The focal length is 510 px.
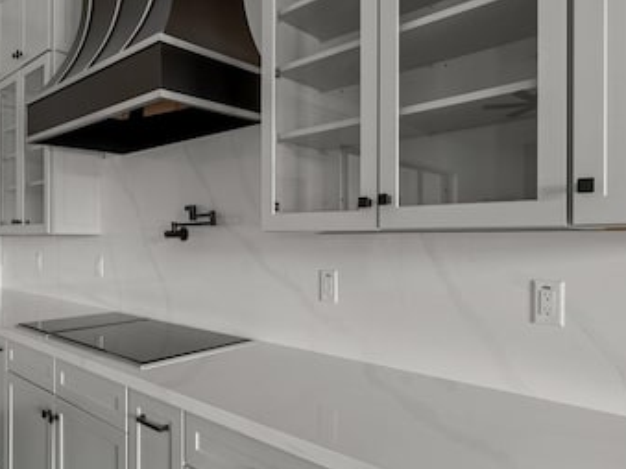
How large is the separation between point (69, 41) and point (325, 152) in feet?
5.94

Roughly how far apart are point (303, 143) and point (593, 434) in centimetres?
101

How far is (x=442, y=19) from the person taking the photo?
3.86ft

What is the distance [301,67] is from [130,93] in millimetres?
568

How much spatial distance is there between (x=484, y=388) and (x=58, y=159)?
2316mm

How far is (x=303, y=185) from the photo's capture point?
1.49 m

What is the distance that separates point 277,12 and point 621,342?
1.25 meters

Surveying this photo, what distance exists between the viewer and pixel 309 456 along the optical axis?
1004mm

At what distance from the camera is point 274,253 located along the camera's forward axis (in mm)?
1880

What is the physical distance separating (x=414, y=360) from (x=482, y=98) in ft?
2.54

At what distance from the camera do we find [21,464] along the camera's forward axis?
2103 mm

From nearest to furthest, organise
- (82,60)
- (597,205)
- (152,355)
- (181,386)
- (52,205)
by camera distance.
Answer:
(597,205), (181,386), (152,355), (82,60), (52,205)

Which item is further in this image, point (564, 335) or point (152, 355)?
point (152, 355)

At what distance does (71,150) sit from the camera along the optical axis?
2616 mm

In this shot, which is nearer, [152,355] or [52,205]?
[152,355]

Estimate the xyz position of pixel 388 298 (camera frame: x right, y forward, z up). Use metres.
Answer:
(0.23, 1.57, -0.20)

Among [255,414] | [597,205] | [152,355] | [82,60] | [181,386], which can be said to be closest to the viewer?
[597,205]

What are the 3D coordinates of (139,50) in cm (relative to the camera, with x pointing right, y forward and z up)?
(-55, 160, 58)

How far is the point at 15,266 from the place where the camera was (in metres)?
3.61

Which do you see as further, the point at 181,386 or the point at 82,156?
the point at 82,156

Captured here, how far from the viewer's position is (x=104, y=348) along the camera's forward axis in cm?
173

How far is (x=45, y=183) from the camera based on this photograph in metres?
2.63

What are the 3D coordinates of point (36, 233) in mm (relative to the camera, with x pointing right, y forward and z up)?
(-1488, 2684, 4)
